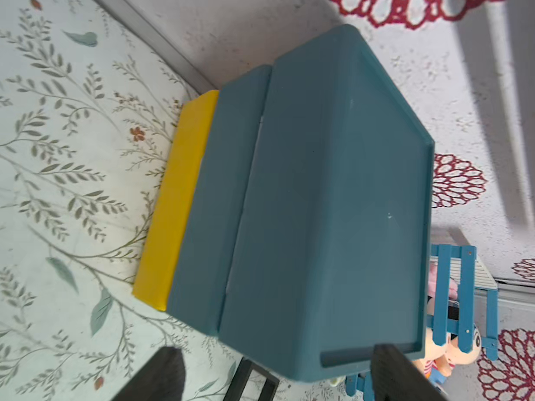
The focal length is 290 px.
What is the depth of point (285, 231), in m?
0.178
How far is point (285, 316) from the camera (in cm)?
16.0
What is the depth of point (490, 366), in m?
0.729
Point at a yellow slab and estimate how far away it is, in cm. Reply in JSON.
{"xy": [162, 249], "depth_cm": 26.4}
